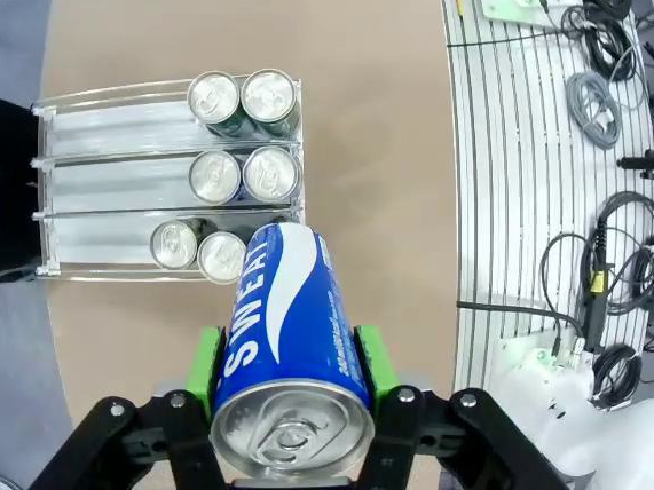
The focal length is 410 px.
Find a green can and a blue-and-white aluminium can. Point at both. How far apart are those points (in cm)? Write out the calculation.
Green can: at (269, 94), depth ≈ 37.5 cm
Blue-and-white aluminium can: at (292, 398), depth ≈ 10.5 cm
Difference in the image plane ≈ 16.7 cm
Depth difference = 37.5 - 10.5 = 27.0 cm
Distance = √(difference in the image plane² + depth difference²) = √(16.7² + 27.0²) = 31.7 cm
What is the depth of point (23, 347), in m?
1.485
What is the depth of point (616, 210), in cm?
62.5
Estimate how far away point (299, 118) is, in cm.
50.4
